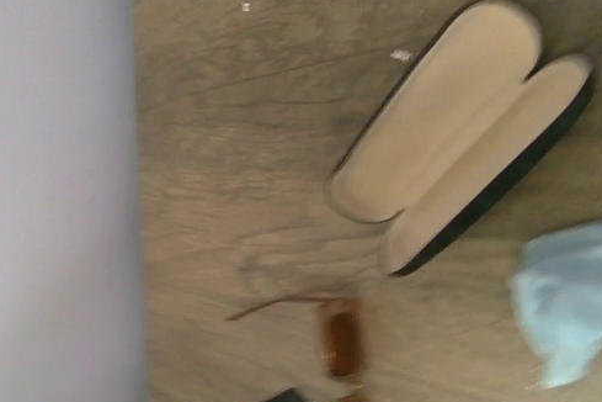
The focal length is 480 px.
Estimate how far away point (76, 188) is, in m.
0.65
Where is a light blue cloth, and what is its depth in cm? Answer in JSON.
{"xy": [579, 281], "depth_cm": 24.5}
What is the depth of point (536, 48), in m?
0.27
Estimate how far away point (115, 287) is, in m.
0.70
